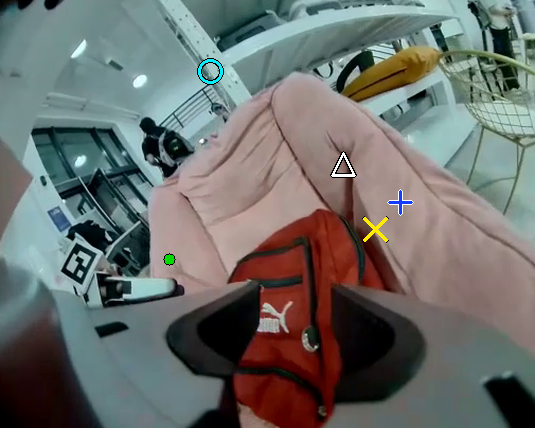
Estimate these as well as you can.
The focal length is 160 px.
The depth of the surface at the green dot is 0.39 meters.
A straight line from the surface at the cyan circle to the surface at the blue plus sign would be 0.53 meters long.
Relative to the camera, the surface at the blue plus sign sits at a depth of 0.16 meters.
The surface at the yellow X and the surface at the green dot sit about 0.46 meters from each other.
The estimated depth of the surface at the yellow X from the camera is 0.19 meters.
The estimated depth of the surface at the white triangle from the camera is 0.26 meters.
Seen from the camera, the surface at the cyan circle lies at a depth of 0.34 meters.
